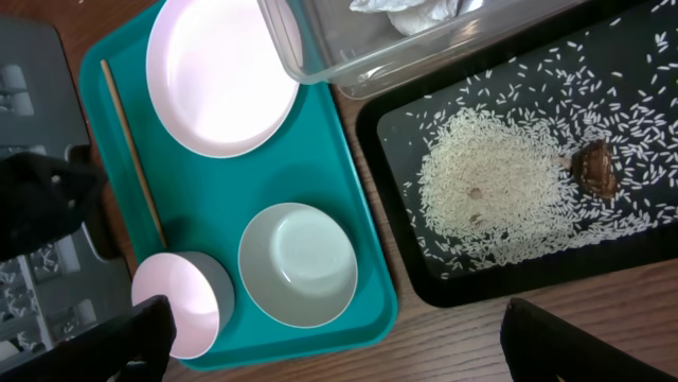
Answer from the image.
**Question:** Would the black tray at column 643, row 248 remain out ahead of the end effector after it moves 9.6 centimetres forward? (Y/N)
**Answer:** Y

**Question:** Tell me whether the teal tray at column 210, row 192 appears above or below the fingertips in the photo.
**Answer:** In the photo, the teal tray at column 210, row 192 is above the fingertips.

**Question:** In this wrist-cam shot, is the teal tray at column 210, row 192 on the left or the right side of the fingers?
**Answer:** Relative to my fingers, the teal tray at column 210, row 192 is on my left.

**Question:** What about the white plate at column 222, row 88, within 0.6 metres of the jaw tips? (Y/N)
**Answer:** Y

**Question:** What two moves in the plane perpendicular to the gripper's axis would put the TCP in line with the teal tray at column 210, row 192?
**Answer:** Aligning the claw with the teal tray at column 210, row 192 in the gripper's frame takes 14.7 centimetres to the left and 9.6 centimetres down.

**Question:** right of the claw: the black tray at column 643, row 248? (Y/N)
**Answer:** Y

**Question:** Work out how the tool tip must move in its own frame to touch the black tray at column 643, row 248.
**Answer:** The hand-frame displacement from the fingertips to the black tray at column 643, row 248 is 23.8 centimetres to the right, 8.0 centimetres down and 15.1 centimetres forward.

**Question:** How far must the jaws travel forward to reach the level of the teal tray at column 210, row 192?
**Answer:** The fingertips would draw even with the teal tray at column 210, row 192 after a forward move of 28.5 centimetres.

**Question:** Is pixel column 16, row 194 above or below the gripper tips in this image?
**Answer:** Pixel column 16, row 194 appears above the gripper tips in the image.

